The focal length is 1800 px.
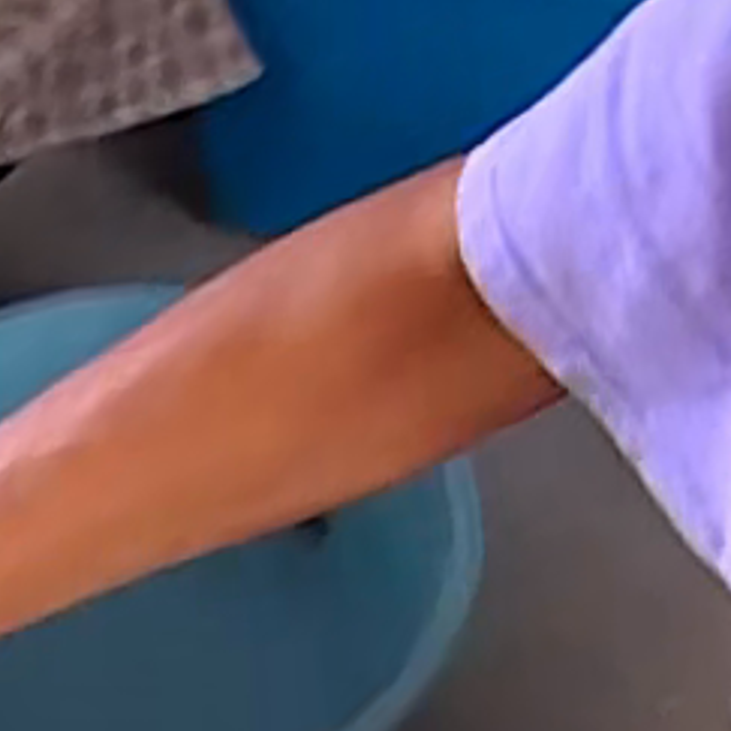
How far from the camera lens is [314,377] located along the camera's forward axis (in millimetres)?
457

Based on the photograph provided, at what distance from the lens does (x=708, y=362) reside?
0.37 meters

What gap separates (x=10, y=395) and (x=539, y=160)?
81.4 cm

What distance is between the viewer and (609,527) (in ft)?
3.39

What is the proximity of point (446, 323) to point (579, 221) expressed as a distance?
0.278ft

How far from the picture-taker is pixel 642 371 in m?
0.39

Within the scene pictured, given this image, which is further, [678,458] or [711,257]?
[678,458]

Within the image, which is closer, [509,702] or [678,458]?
[678,458]

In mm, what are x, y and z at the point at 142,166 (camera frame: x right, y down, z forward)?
(-189, -169, 1529)

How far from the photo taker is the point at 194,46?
3.999ft

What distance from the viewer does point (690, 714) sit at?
1049 millimetres

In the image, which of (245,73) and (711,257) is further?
(245,73)

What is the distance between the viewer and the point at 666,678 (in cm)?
104.7

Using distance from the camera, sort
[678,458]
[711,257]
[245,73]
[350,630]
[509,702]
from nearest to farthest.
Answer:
[711,257] → [678,458] → [350,630] → [509,702] → [245,73]

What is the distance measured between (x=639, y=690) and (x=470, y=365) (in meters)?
0.62

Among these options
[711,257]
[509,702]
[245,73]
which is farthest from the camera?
[245,73]

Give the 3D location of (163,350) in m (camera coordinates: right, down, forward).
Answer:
(-0.054, -0.004, 0.480)

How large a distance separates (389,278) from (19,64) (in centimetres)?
67.8

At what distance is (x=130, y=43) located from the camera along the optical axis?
117.6cm

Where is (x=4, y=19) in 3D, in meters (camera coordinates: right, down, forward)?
(-0.219, -0.210, 1.095)

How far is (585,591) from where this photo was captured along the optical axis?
1.03m

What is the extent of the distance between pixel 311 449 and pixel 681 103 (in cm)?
16.9

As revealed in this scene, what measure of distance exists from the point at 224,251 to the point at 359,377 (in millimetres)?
1176
